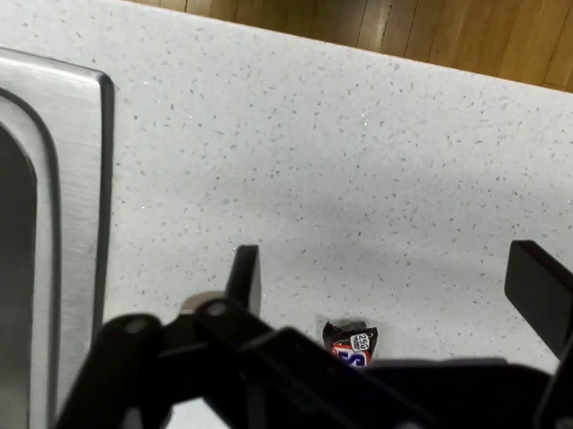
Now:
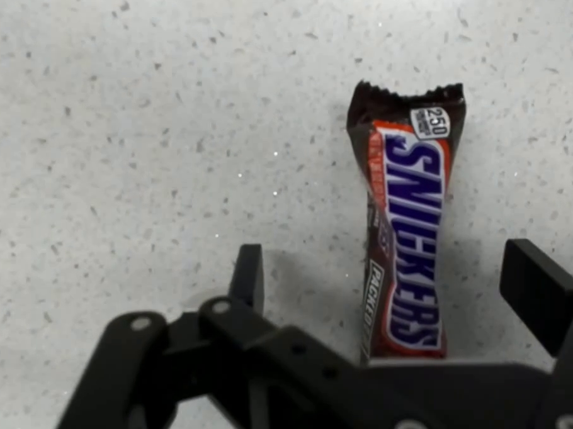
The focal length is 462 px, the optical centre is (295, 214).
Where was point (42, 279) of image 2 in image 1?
hidden
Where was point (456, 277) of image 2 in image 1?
hidden
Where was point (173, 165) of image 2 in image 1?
hidden
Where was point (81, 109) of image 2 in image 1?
hidden
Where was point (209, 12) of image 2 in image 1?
hidden
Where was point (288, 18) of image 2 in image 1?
[280, 281]
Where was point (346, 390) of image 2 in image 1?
on the gripper
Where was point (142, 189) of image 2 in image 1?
hidden
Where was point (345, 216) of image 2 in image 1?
hidden
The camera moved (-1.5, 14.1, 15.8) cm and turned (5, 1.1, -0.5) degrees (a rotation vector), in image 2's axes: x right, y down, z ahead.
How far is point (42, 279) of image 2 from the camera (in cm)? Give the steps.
In image 1: hidden, so can't triangulate
Estimated depth ≈ 17.4 cm
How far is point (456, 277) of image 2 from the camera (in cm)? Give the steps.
In image 1: hidden, so can't triangulate
Estimated depth ≈ 17.9 cm
